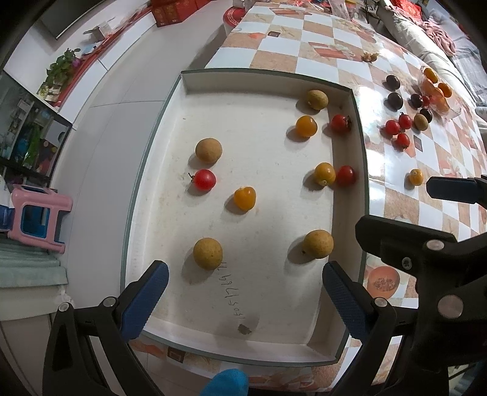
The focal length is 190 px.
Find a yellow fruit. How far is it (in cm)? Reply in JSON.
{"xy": [207, 250], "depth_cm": 14.5}
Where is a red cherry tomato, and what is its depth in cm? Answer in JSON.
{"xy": [203, 179], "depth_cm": 16.4}
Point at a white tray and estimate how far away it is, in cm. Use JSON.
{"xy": [251, 110], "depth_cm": 19.5}
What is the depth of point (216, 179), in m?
0.175
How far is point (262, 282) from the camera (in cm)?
16.1
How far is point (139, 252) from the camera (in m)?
0.165
